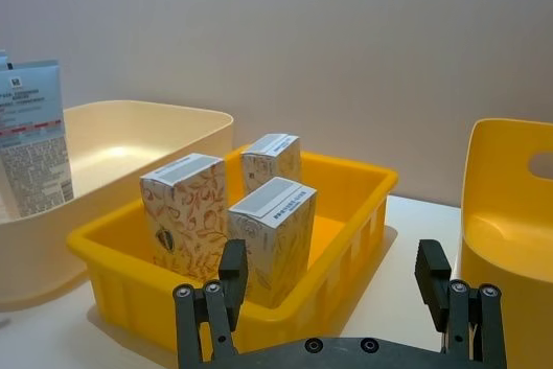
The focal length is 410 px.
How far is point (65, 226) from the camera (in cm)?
32.1
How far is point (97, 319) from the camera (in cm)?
31.1
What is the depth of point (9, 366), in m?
0.273
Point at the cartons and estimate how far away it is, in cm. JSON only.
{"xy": [273, 239], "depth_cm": 24.8}
